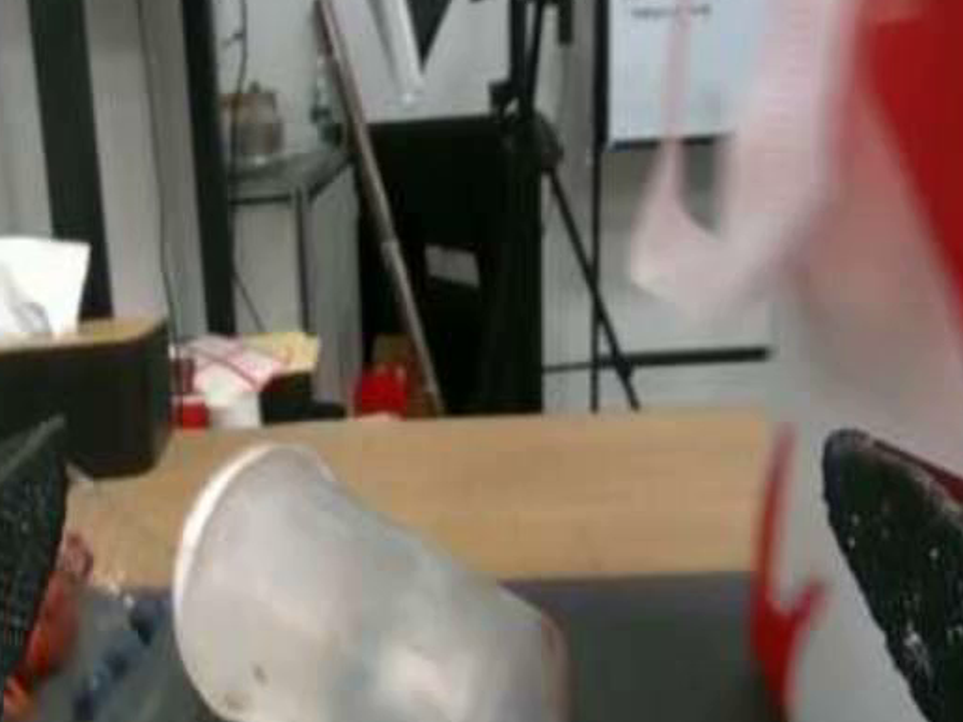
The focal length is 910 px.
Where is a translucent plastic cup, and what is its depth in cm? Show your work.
Location: (327, 624)
Endpoints: (182, 546), (565, 716)
Apparent size = √((565 - 182)² + (716 - 546)²) = 419 px
Real size ≈ 15.6 cm
Distance = focal length × real size / apparent size = 910 × 15.6 / 419 = 33.9 cm
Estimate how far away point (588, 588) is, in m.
0.476
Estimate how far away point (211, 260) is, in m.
1.360
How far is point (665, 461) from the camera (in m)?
0.628
